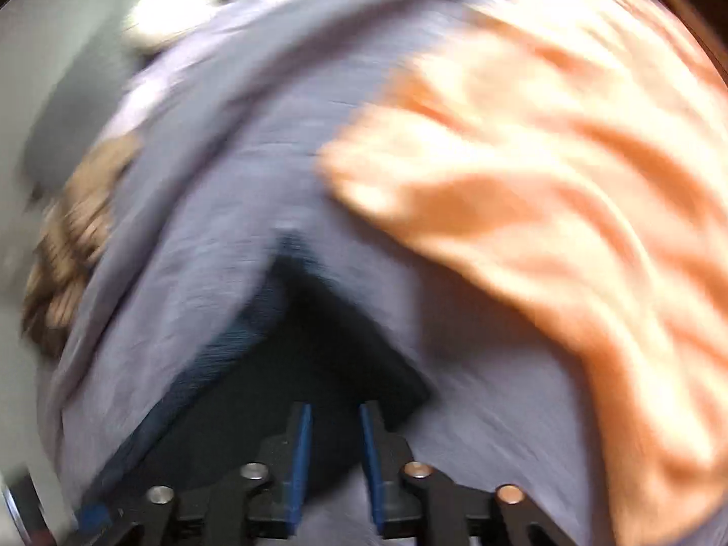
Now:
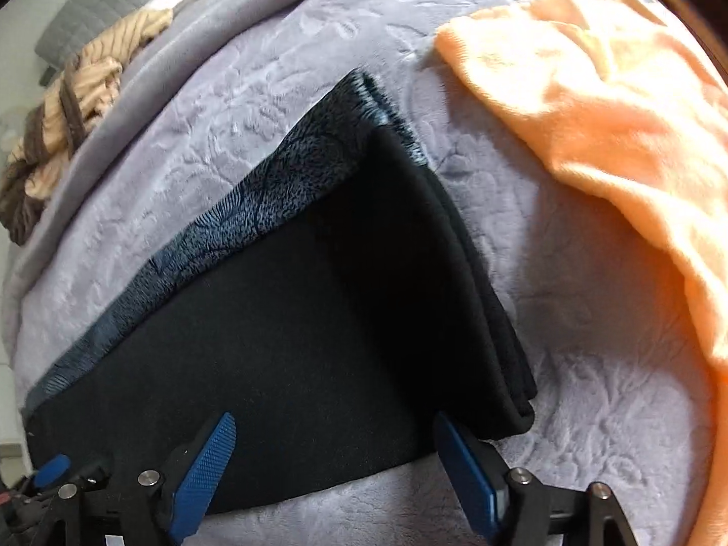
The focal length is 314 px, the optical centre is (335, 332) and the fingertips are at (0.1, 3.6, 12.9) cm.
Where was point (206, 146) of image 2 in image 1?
[200, 285]
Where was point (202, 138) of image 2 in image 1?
[195, 277]
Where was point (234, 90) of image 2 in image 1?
[206, 235]
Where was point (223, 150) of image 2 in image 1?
[211, 286]
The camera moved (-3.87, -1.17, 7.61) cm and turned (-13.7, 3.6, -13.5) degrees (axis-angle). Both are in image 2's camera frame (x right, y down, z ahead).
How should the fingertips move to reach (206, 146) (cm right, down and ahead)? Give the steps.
In image 1: (200, 285)
Lens distortion: too large to triangulate
Depth by eye ≈ 19.0 cm
Right of the camera ≈ -9.6 cm
Down from the camera ≈ -13.9 cm
Offset = (right, down, depth) − fingertips = (-9.6, -13.9, 19.0) − (0.1, 3.6, 12.9) = (-9.7, -17.5, 6.1) cm
Is that point where the fingertips would close? no
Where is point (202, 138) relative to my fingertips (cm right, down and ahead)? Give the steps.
In image 1: (195, 277)
Lens distortion: too large to triangulate
Depth by eye ≈ 19.4 cm
Right of the camera ≈ -10.3 cm
Down from the camera ≈ -15.1 cm
Offset = (right, down, depth) − fingertips = (-10.3, -15.1, 19.4) − (0.1, 3.6, 12.9) = (-10.4, -18.7, 6.5) cm
Is that point where the fingertips would close? no
